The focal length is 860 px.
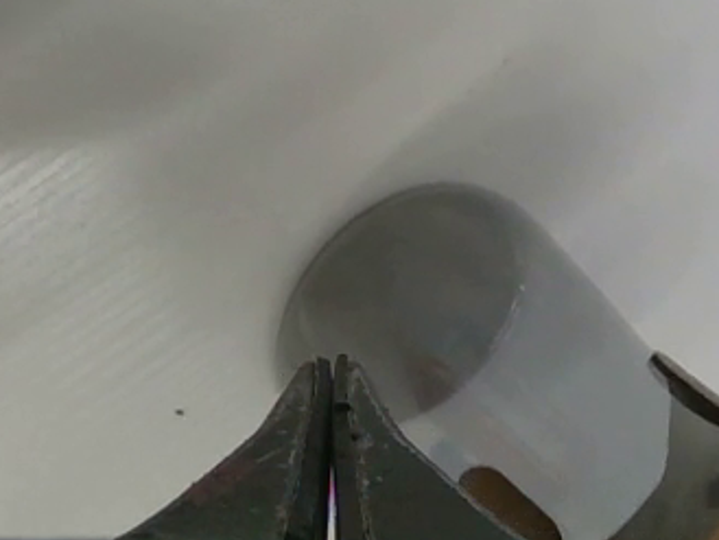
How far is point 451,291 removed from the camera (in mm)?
245

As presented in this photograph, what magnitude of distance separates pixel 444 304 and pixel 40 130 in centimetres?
11.9

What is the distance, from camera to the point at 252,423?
0.246 meters

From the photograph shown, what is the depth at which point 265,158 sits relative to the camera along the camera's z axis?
0.207 meters

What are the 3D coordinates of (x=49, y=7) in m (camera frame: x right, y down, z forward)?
(-0.061, -0.052, 0.167)

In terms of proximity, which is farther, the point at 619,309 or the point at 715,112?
the point at 619,309

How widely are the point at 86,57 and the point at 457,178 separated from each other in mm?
108

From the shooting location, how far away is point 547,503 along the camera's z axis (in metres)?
0.185

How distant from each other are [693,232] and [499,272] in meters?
0.098

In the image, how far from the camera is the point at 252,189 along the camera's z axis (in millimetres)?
209

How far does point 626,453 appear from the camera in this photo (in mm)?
186

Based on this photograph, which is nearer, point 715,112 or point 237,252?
point 237,252

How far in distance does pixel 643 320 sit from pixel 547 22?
13.4cm

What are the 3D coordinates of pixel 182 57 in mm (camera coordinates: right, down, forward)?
(-38, -46, 185)

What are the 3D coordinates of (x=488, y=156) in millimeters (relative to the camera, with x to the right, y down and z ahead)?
(36, -32, 242)

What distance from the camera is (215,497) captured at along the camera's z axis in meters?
0.086

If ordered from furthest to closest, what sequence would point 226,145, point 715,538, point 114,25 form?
1. point 226,145
2. point 114,25
3. point 715,538

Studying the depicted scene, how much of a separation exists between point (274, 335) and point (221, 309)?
19 millimetres

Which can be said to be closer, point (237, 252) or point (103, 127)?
point (103, 127)

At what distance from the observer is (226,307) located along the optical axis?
222 mm

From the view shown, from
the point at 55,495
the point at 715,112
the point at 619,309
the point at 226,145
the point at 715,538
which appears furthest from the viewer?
the point at 619,309

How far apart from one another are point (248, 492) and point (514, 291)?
177mm

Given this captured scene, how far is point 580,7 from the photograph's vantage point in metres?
0.233
